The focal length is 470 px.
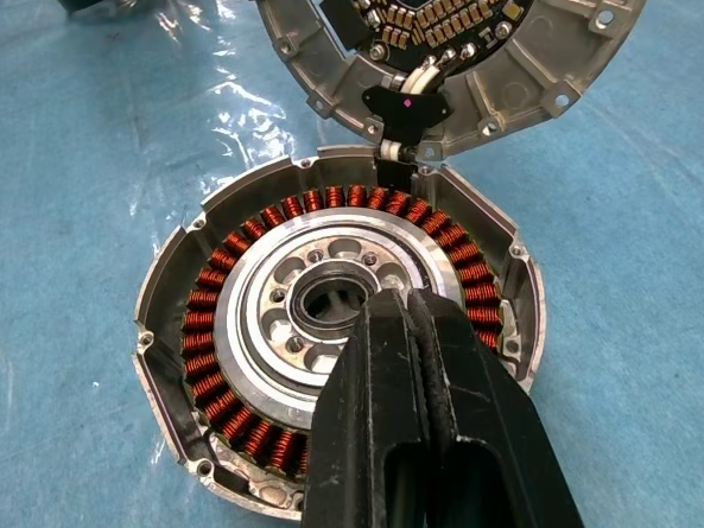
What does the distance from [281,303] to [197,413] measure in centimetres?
3.1

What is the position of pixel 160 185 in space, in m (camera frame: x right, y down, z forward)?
(-0.071, -0.029, 0.174)

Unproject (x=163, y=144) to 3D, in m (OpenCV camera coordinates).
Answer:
(-0.075, -0.048, 0.186)

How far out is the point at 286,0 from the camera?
11.7cm

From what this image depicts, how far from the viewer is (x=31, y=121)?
8.01 inches

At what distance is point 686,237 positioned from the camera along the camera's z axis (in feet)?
0.454

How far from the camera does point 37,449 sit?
126mm

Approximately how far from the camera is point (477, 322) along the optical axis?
4.31 inches

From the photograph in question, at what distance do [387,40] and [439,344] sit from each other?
0.081 meters

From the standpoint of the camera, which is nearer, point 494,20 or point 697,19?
point 494,20

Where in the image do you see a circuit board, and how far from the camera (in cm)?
[446, 5], 10.6 cm

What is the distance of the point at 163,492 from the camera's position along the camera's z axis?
11.7 centimetres

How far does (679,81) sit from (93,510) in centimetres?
23.4

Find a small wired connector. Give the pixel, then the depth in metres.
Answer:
(406, 100), 0.117 metres

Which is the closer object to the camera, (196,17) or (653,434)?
(653,434)

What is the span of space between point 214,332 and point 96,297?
0.204 ft

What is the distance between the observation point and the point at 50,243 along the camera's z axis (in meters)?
0.164

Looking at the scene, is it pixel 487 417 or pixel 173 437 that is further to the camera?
pixel 173 437

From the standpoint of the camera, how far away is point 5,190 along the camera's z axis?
18.1 cm
